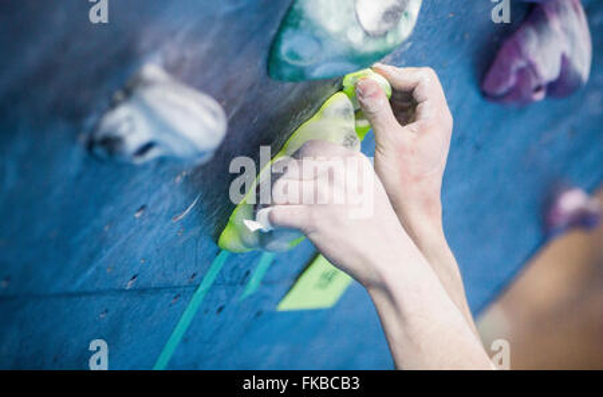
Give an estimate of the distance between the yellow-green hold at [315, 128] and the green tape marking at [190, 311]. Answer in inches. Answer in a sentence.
Measured in 3D, the distance from the yellow-green hold at [315, 128] to the green tape marking at [190, 311] is 10 inches.
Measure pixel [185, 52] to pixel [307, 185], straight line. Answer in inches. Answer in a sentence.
The actual distance between pixel [185, 52] and pixel [307, 185] is close to 6 inches.
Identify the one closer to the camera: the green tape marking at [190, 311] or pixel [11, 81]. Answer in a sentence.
Looking at the green tape marking at [190, 311] and pixel [11, 81], the camera sits closer to pixel [11, 81].
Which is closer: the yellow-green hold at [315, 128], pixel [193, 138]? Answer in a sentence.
From the camera's viewpoint, the closer of the yellow-green hold at [315, 128] and pixel [193, 138] is pixel [193, 138].
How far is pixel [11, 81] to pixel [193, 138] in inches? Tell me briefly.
The Euclidean distance from pixel [11, 81] to pixel [193, 138] measures 6 inches.
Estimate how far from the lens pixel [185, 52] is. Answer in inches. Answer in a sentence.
From the viewpoint of this photo, pixel [185, 52] is 29 inches away.
